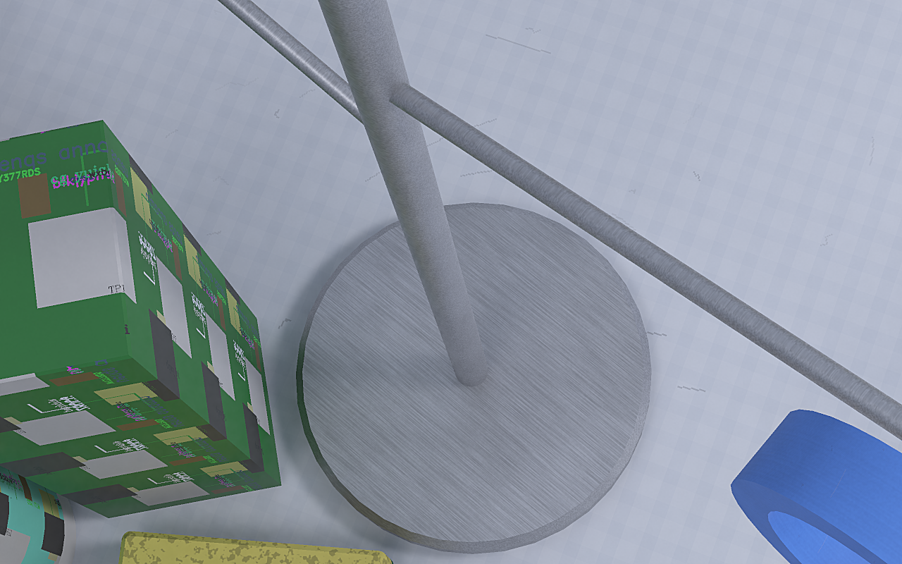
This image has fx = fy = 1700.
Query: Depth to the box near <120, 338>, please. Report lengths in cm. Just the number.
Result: 43.6
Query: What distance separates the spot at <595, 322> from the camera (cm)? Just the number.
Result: 63.5
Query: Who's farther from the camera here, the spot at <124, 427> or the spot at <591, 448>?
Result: spot at <591, 448>
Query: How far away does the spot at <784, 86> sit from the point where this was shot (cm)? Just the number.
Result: 66.9
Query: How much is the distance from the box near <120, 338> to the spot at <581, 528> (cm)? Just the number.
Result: 24.7
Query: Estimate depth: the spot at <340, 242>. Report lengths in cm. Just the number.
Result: 66.7
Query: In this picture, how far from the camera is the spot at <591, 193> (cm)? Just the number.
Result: 66.4
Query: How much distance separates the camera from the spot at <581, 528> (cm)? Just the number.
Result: 62.9
